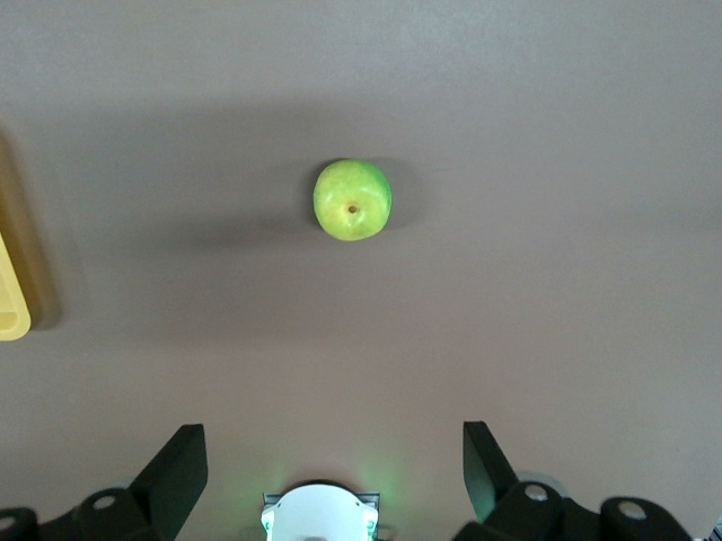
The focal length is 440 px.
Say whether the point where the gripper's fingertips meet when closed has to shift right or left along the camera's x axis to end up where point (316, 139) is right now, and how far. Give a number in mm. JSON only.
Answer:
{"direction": "left", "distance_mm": 39}

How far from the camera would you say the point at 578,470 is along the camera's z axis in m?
0.683

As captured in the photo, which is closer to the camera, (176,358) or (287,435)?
(176,358)

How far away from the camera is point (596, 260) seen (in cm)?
52.6

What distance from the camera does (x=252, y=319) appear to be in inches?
21.83

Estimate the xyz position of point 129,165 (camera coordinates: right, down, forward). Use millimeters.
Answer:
(-253, -116, 468)

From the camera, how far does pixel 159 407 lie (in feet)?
2.016

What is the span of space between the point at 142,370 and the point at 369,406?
31.4 centimetres

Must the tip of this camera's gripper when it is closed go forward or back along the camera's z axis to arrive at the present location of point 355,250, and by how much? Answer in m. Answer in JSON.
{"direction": "forward", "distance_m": 0.352}

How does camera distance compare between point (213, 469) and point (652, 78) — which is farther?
point (213, 469)

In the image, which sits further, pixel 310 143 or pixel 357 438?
pixel 357 438

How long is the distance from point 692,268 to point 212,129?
0.586 metres

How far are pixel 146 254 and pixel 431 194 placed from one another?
0.340 metres

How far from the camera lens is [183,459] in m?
0.130

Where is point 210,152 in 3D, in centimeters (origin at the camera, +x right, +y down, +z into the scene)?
(-16.3, -12.8, 46.4)

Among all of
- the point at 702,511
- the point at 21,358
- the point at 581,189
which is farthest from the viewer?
the point at 702,511

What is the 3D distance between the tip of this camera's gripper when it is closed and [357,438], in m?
0.518

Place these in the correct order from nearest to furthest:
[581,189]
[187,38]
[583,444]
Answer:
[187,38]
[581,189]
[583,444]

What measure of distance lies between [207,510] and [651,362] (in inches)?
28.14

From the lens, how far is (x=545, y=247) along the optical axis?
0.516 meters

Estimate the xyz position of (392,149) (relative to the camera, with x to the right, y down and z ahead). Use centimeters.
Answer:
(3.0, -13.1, 46.6)

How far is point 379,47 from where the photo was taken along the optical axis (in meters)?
0.423

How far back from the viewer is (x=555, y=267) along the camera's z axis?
20.81 inches

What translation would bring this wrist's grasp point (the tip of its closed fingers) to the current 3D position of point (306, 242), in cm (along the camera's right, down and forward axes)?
(-5.6, -9.4, 34.6)

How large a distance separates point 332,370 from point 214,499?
1.074ft

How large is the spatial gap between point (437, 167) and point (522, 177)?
3.80 inches

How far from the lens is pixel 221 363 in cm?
58.3
